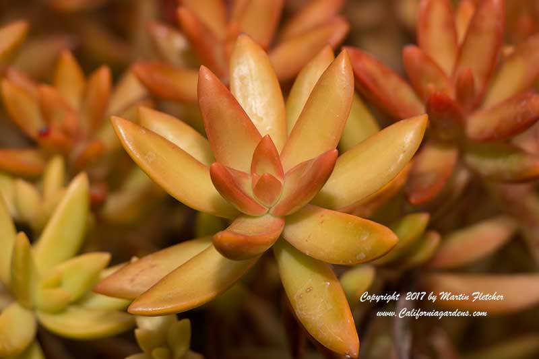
Tell me if the golden sedum rosette at (267, 191) would slide into a 12 cm opening without touching the sides.
yep
Find the distance between the golden sedum rosette at (267, 191) and the camera. Reply in plain English.
I'd say 23.4 cm.
